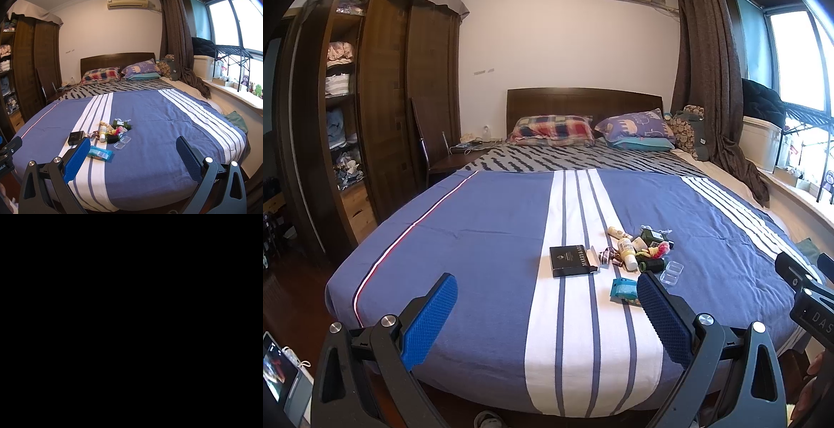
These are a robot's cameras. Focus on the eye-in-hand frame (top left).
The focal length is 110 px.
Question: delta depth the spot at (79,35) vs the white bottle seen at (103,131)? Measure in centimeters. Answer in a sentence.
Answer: In this image, the spot at (79,35) is behind the white bottle seen at (103,131) by roughly 121 centimeters.

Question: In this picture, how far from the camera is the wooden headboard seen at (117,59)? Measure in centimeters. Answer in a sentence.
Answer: From the look of it, the wooden headboard seen at (117,59) is 187 centimeters from the camera.

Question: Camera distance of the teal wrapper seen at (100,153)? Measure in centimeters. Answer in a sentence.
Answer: The camera is separated from the teal wrapper seen at (100,153) by 31 centimeters.

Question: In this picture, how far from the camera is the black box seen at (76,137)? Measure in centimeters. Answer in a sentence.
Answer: The camera sees the black box seen at (76,137) at a depth of 39 centimeters.

